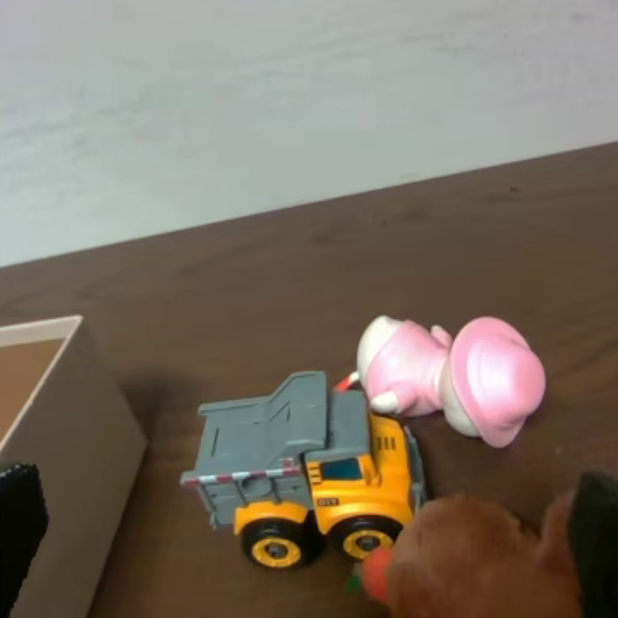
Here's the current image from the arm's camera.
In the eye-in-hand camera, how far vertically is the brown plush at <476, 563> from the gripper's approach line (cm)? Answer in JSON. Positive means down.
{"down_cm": 7.6}
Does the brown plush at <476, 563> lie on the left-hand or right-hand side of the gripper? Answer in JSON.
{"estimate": "right"}
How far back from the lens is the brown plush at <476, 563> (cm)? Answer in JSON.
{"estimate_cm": 17.6}
